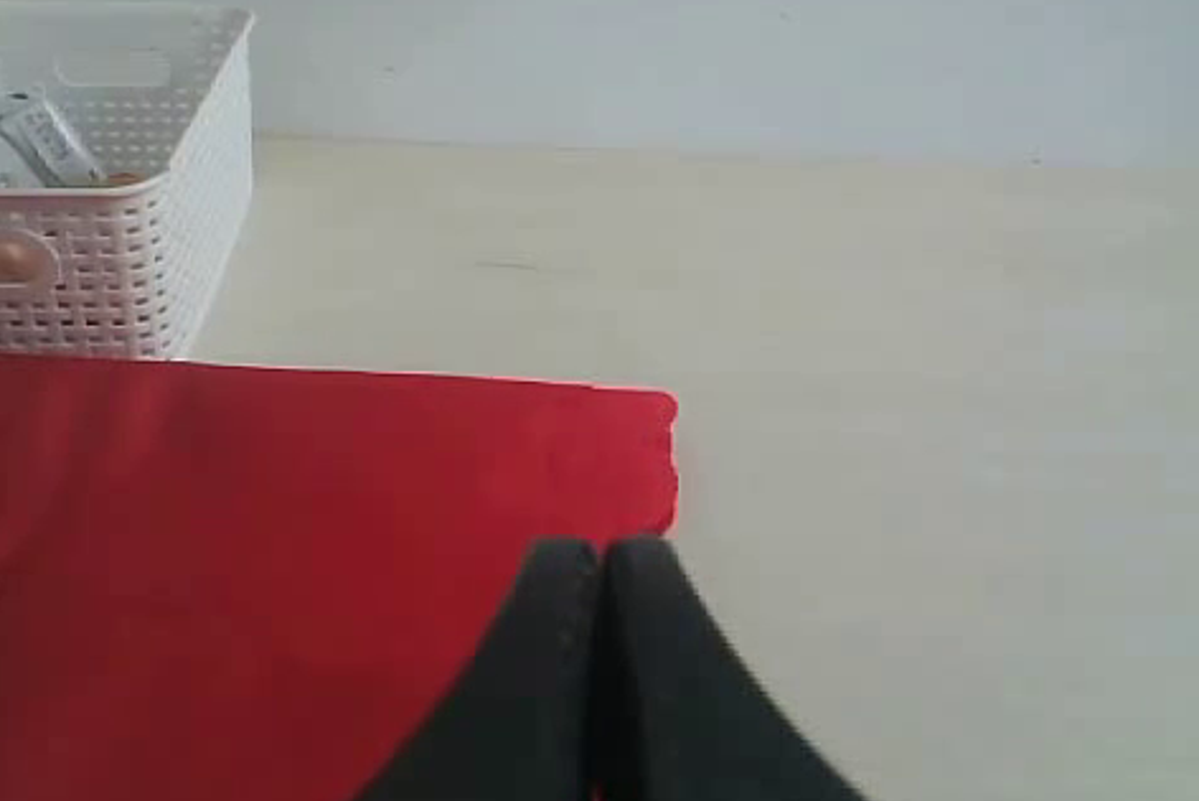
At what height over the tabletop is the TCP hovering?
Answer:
7.8 in
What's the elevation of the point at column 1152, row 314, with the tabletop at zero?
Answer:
0.0 in
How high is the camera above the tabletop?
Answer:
11.3 in
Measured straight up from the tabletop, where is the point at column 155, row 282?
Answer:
1.9 in
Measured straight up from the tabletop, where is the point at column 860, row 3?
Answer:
3.5 in
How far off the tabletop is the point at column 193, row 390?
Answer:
0.8 in
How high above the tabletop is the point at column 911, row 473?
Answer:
0.0 in
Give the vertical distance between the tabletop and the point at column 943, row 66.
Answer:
2.2 in
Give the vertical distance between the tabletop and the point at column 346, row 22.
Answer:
2.6 in
